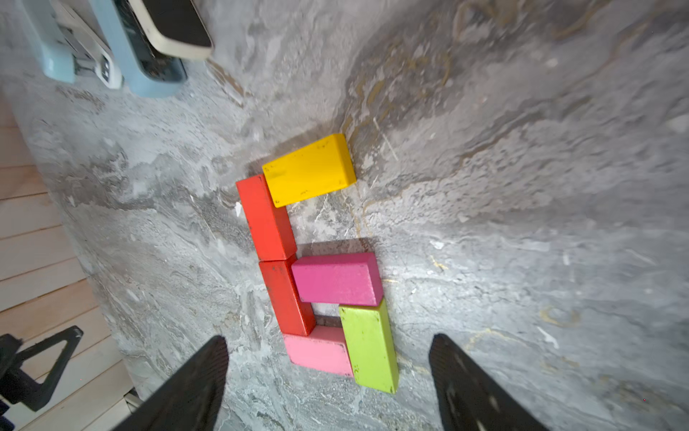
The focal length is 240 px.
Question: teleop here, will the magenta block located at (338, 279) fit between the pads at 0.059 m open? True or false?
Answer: True

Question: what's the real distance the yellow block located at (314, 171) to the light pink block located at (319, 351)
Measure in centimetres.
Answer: 13.0

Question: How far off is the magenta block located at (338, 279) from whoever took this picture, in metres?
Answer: 0.160

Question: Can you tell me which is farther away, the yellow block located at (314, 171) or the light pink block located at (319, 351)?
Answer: light pink block

